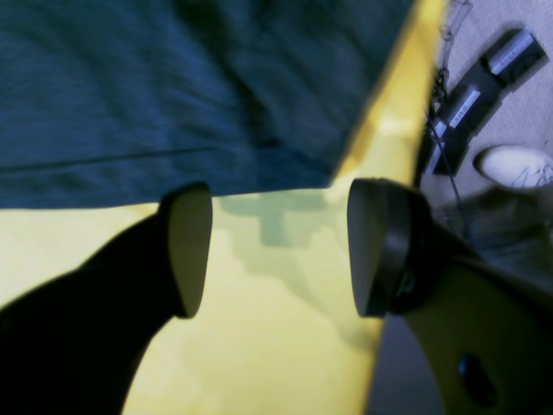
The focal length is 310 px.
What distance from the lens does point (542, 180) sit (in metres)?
0.971

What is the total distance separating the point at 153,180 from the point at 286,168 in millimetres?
82

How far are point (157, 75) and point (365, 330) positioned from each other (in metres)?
0.215

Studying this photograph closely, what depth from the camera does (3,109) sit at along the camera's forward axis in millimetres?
181

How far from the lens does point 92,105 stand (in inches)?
6.74

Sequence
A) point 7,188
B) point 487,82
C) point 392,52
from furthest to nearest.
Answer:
1. point 487,82
2. point 7,188
3. point 392,52

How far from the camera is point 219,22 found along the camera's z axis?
0.459 ft

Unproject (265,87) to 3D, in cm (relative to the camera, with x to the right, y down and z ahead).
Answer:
(-0.5, -5.7, 15.1)

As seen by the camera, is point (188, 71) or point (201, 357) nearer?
point (188, 71)

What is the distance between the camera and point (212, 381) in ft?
0.976

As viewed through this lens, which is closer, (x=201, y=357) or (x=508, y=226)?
(x=201, y=357)

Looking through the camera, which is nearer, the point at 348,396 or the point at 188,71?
the point at 188,71

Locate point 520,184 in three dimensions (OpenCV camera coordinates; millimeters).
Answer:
(798, -74, 992)

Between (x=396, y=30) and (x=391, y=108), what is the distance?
33mm

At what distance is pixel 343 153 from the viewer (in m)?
0.163

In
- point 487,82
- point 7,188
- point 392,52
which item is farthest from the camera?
point 487,82

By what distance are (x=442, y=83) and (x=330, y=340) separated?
0.933m

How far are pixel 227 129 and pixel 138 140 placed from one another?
2.09 inches

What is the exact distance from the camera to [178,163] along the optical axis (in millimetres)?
182

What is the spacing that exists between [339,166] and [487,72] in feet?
3.186

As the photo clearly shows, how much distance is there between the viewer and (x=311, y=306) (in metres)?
0.228

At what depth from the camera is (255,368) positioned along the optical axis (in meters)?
0.275

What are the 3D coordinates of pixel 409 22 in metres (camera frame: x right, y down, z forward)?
(0.056, -0.078, 0.130)
